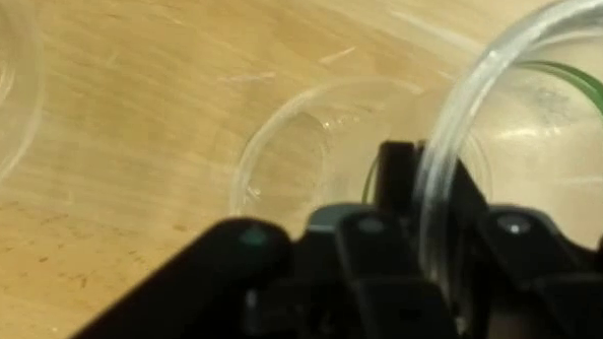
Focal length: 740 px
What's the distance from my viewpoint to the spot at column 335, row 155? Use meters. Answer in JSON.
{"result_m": 0.369}
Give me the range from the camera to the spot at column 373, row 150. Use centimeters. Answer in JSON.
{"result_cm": 37.3}
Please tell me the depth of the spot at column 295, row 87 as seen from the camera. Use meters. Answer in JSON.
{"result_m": 0.358}
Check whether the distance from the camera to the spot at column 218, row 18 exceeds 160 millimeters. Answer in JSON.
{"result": true}
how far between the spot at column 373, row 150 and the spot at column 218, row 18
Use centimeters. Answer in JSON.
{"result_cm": 10.0}
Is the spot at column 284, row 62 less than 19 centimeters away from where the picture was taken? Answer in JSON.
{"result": false}
